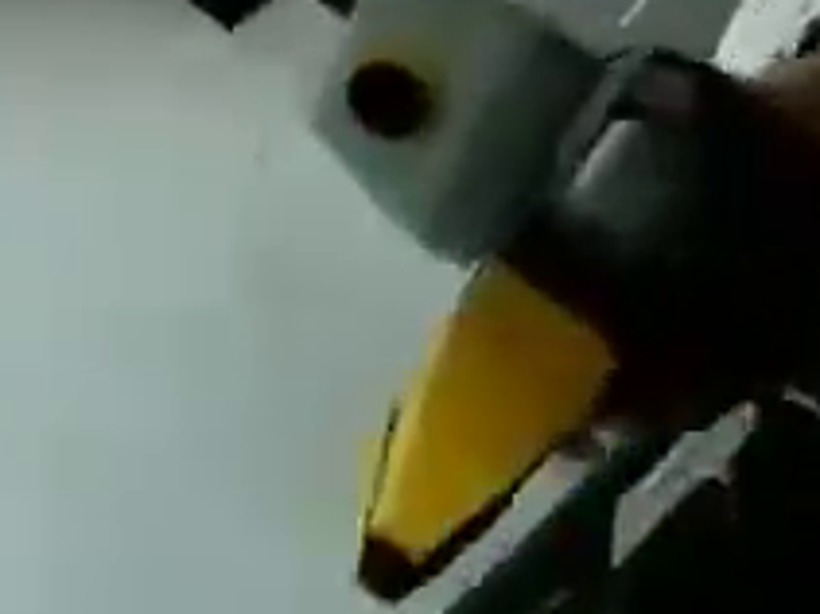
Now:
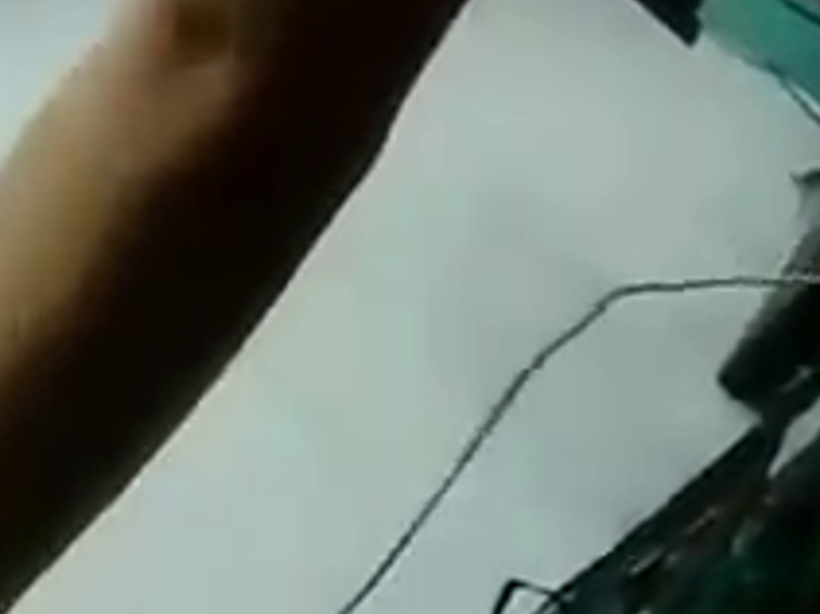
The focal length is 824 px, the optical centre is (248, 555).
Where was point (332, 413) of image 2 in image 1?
[146, 518]
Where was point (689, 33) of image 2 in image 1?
hidden
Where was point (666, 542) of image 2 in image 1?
out of view
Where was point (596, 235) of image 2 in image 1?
[380, 293]
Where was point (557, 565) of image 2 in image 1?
out of view
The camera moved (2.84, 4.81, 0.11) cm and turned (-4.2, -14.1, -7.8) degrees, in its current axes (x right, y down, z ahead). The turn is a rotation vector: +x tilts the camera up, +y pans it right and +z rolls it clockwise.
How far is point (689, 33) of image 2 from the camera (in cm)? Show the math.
In image 1: hidden, so can't triangulate
Depth ~ 89.1 cm
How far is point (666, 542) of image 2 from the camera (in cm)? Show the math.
In image 1: out of view, so can't triangulate
Depth ~ 42.4 cm
